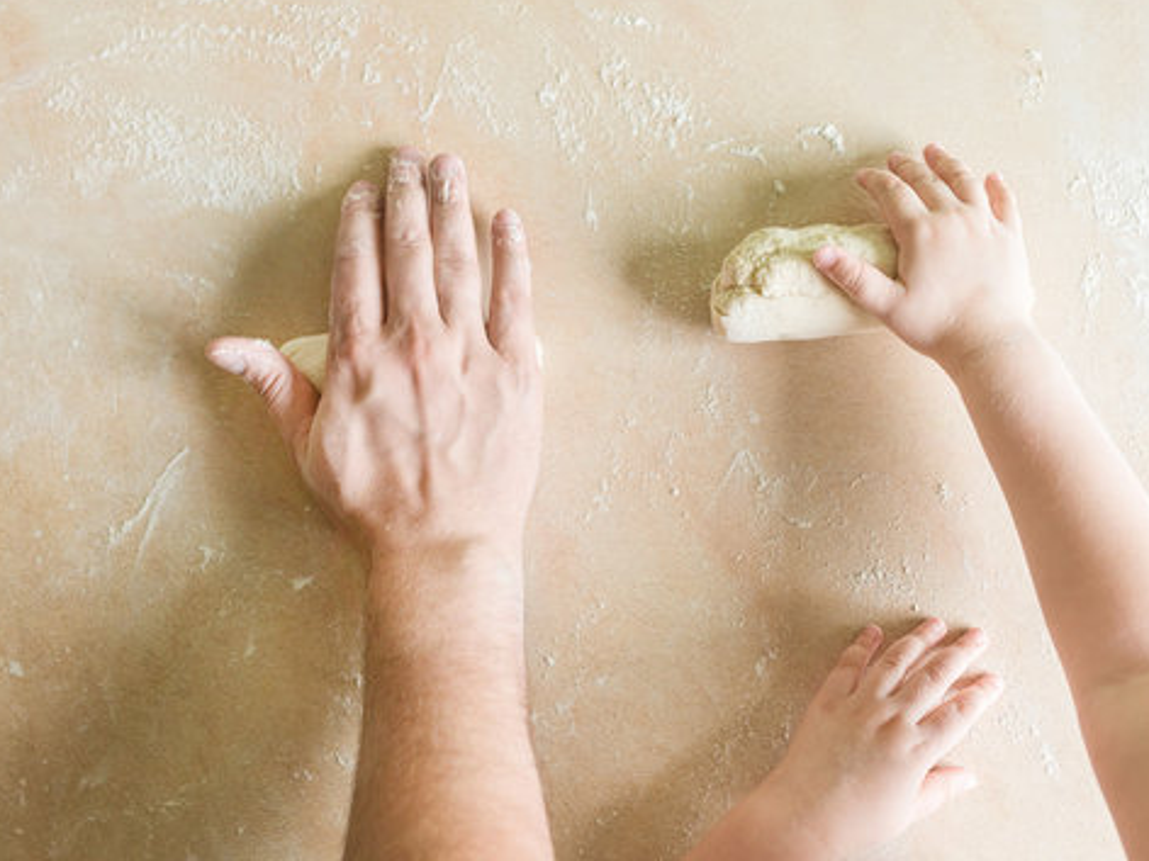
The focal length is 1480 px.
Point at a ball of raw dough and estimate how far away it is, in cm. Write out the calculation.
Position in the image: (794, 283)
Opposite edges: (712, 310), (897, 251)
Size in pixels = √((897 − 712)² + (310 − 251)²) = 194 px
Real size ≈ 9.0 cm
Distance = focal length × real size / size in pixels = 1480 × 9.0 / 194 = 68.7 cm
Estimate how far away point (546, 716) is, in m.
0.711
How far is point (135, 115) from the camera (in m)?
0.708
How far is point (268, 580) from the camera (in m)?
0.704
